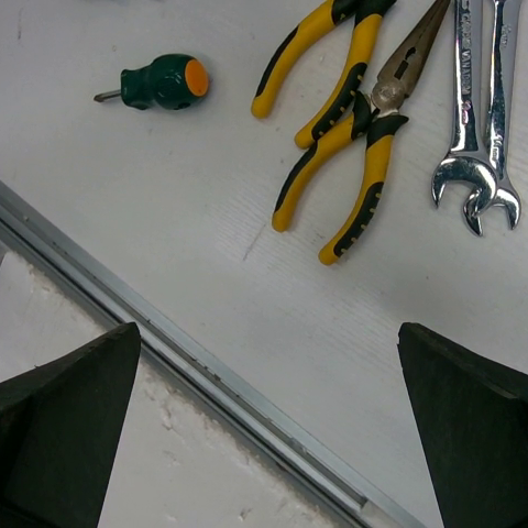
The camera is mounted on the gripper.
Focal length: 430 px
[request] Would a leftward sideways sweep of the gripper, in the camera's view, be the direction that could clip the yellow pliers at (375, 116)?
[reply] no
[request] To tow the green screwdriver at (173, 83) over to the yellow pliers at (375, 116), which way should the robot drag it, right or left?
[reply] right
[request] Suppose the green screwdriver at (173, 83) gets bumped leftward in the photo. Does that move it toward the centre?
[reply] no
